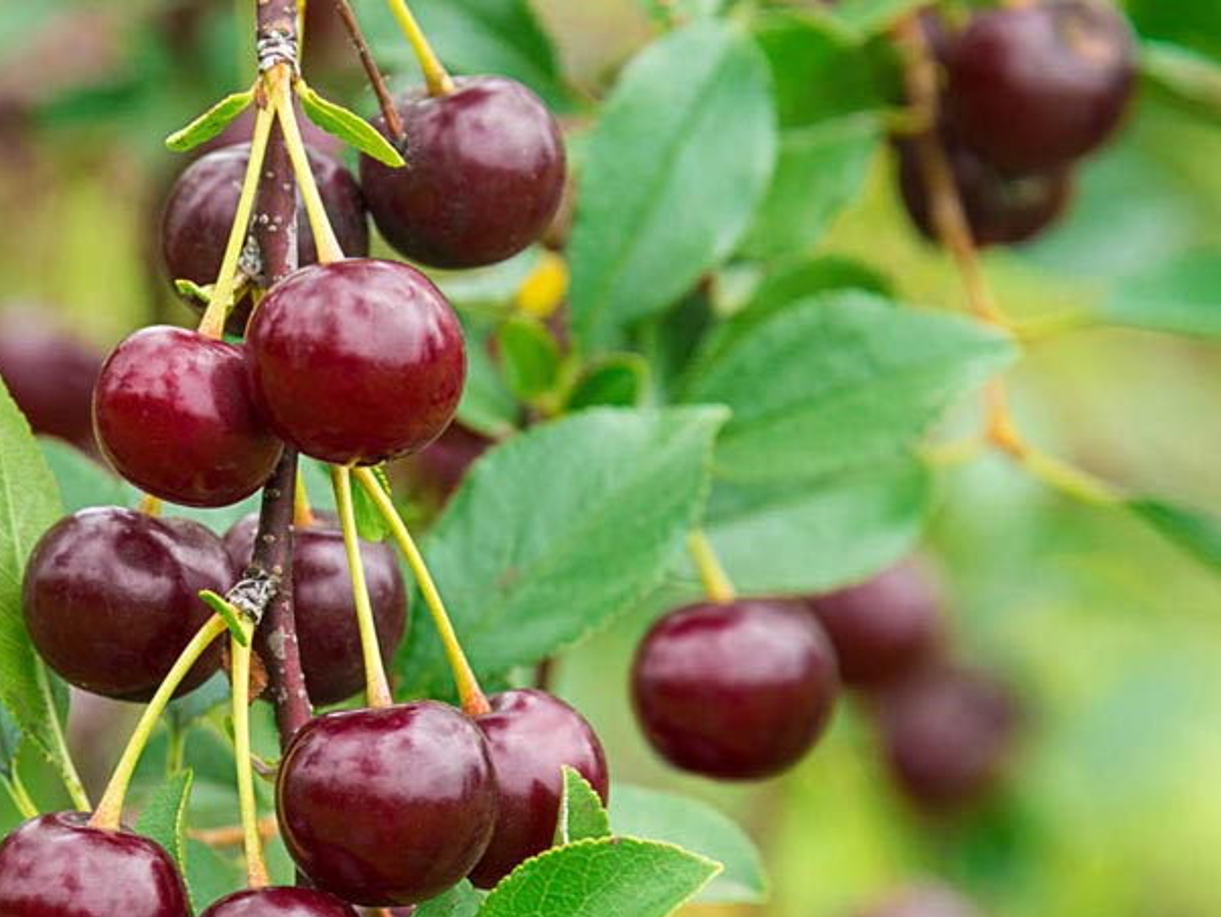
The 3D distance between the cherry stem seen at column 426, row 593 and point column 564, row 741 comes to 1.7cm.
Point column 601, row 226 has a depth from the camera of 37.8cm.
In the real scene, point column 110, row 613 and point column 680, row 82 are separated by 11.8cm, point to point.
